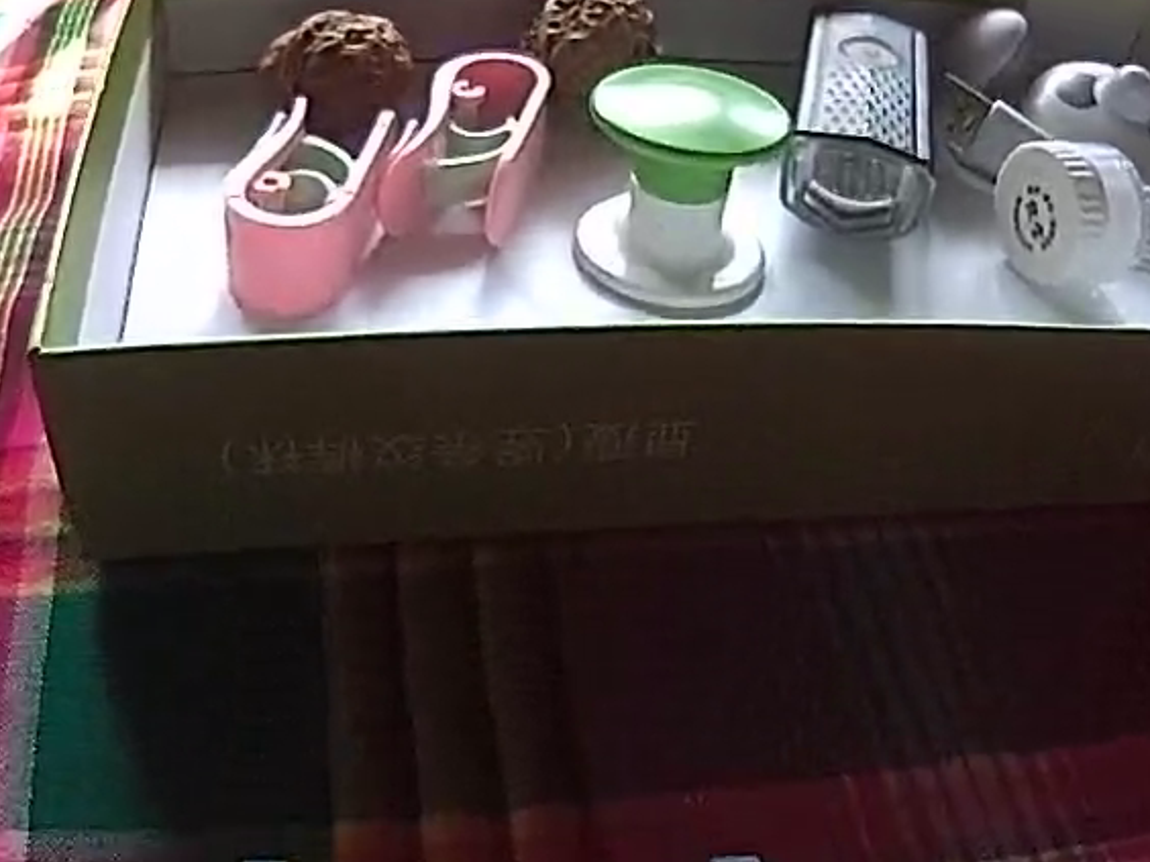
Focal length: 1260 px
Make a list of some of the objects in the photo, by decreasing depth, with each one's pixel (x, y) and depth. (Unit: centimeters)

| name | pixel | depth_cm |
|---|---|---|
| brown ball | [349, 68] | 22.0 |
| metal grater | [857, 162] | 20.9 |
| pink plastic clip | [472, 162] | 20.8 |
| green and white knob | [671, 243] | 20.3 |
| white plastic cap | [1071, 219] | 20.2 |
| pink plastic clip | [302, 221] | 18.7 |

